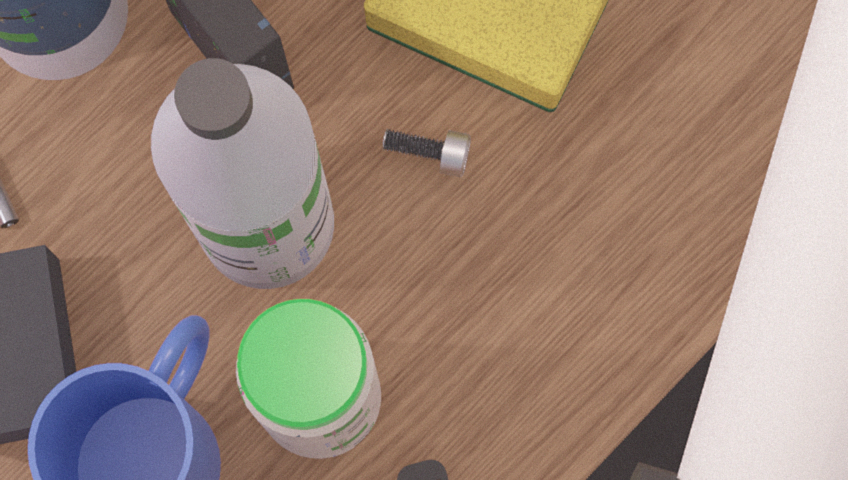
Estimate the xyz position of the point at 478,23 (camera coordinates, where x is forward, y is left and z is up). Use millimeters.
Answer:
(897, -28, 110)

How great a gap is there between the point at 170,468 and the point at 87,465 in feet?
0.136

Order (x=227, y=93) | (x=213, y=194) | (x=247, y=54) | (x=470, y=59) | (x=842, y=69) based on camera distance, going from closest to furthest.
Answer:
(x=842, y=69), (x=227, y=93), (x=213, y=194), (x=247, y=54), (x=470, y=59)

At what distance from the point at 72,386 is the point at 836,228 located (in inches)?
17.17

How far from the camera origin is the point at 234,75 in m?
0.698

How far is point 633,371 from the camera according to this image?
0.890 m

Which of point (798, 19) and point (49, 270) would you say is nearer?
point (49, 270)

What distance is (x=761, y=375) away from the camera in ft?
1.549

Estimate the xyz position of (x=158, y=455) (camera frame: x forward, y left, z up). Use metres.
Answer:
(0.880, 0.133, -0.108)

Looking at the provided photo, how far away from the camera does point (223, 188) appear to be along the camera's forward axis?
73.8 centimetres

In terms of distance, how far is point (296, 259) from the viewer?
33.84 inches

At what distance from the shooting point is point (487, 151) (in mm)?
917

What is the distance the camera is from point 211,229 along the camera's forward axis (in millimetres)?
780

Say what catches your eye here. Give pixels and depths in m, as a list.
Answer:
- bottle (245, 172): 0.732 m
- jar (309, 378): 0.771 m

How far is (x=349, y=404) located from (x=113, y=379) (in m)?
0.122

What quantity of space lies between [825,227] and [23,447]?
532 mm

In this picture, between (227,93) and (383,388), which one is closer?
(227,93)

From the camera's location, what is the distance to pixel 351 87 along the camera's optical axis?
3.036 feet
